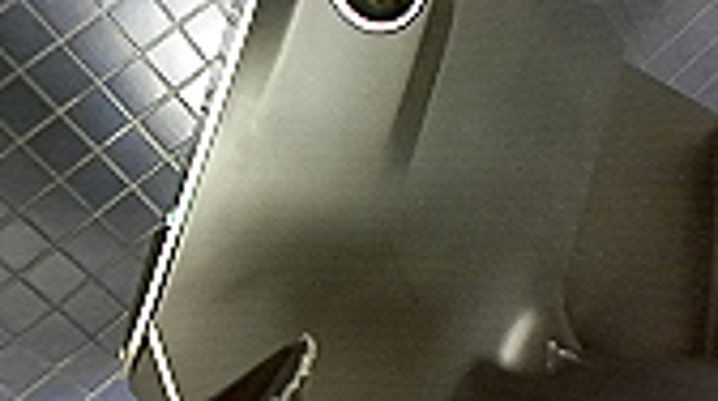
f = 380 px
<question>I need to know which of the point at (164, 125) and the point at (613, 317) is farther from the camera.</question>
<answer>the point at (164, 125)</answer>
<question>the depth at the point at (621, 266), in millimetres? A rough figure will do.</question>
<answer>288 millimeters</answer>
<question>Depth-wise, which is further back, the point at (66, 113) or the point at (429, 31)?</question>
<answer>the point at (66, 113)</answer>
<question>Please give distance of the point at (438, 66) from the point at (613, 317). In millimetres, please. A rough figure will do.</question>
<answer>230 millimeters</answer>
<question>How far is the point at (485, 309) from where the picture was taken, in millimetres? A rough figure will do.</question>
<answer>219 millimeters</answer>
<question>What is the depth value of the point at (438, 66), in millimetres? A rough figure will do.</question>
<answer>209 millimeters</answer>
